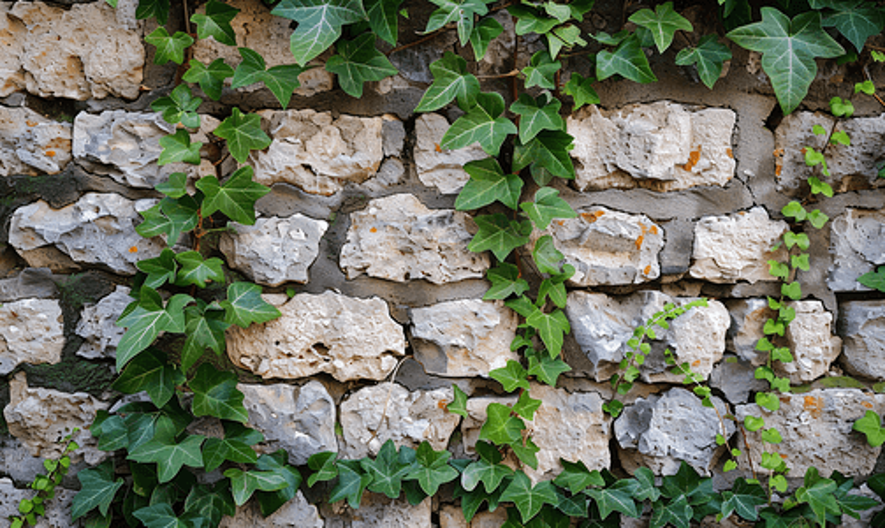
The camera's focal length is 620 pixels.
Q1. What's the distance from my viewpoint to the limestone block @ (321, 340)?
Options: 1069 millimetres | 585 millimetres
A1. 585 millimetres

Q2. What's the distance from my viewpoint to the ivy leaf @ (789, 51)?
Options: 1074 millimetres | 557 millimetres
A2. 557 millimetres

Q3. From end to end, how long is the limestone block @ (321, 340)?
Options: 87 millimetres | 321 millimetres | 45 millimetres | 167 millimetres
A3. 167 millimetres

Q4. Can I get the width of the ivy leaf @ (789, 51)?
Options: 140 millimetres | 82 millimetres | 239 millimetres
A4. 82 millimetres

